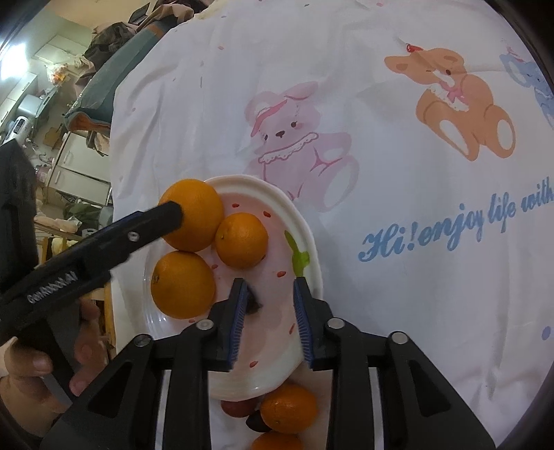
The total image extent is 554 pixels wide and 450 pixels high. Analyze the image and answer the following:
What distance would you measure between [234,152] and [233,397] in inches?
8.89

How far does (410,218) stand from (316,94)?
0.451ft

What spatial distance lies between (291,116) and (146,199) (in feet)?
0.725

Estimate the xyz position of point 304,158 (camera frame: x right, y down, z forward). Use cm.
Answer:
(2.8, -5.7, 16.1)

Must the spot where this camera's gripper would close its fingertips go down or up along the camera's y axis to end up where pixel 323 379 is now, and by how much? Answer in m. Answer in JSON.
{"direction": "down", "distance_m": 0.070}

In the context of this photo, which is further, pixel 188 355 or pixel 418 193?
pixel 418 193

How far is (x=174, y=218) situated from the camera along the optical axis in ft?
0.397

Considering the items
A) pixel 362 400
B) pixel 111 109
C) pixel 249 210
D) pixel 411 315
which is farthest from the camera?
pixel 111 109

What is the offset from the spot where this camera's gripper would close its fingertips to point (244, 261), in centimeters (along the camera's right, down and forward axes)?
(-2.0, -1.3, 3.1)

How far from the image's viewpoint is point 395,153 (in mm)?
121

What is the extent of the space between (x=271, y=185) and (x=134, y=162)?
276 millimetres

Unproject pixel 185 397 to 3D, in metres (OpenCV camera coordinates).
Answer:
(-0.022, 0.045, 0.041)

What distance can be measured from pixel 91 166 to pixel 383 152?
2668 millimetres

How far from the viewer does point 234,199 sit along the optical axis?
0.606ft

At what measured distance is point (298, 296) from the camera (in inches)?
3.91

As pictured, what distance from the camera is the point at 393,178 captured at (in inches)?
4.73

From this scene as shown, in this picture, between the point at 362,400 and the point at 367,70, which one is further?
the point at 367,70

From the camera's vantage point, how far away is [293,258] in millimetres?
151

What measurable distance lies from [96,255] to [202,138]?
197 millimetres

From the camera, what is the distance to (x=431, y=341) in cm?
8.5

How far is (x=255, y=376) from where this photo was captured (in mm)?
133

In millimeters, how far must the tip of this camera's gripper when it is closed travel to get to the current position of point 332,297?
42

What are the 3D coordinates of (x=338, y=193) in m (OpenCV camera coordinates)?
(0.048, -0.026, 0.142)

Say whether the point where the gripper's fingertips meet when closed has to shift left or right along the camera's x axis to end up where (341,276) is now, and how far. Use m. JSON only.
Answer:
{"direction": "right", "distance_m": 0.046}

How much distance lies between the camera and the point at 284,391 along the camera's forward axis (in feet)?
0.394

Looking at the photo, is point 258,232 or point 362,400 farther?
point 258,232

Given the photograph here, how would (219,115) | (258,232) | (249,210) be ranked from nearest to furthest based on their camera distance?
(258,232) < (249,210) < (219,115)
